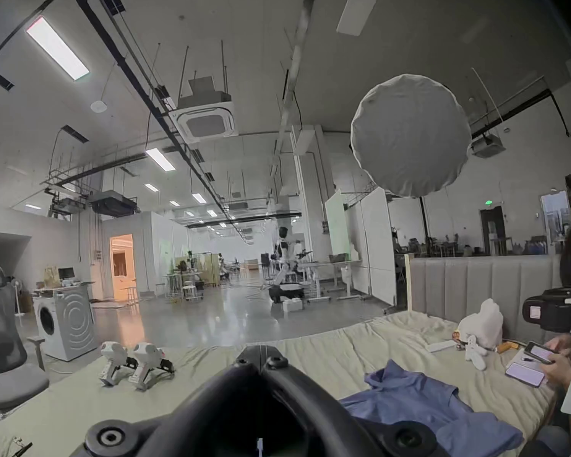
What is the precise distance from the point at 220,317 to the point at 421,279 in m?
3.40

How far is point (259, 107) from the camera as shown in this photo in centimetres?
561.7

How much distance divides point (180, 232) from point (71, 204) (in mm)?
4348

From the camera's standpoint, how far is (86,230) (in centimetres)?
535.1

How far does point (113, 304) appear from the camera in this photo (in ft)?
15.25

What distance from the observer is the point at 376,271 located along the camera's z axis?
3.38 metres

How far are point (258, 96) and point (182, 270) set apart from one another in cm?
545.9

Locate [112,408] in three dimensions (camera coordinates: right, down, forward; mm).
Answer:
(-577, 603, 387)

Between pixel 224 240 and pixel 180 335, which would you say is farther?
pixel 224 240

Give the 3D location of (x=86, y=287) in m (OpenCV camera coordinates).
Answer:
(-2.407, 0.651, 1.802)

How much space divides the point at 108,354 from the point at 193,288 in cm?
494.0

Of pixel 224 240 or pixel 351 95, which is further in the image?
pixel 224 240

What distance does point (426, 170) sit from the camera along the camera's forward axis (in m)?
1.26

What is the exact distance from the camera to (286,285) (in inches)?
169.35

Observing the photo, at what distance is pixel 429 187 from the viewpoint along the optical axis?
52.00 inches

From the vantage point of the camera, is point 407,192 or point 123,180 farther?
point 123,180

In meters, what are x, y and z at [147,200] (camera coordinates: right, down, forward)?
(-5.180, -1.185, 7.114)

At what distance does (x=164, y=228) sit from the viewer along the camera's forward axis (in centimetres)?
705.6

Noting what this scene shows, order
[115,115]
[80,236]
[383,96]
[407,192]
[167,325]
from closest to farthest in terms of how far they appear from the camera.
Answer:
1. [383,96]
2. [407,192]
3. [167,325]
4. [115,115]
5. [80,236]

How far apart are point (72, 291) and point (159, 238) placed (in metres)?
5.54

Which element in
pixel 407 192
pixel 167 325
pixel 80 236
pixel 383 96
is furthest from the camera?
pixel 80 236

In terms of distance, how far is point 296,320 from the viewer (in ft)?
10.01

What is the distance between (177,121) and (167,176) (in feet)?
15.91
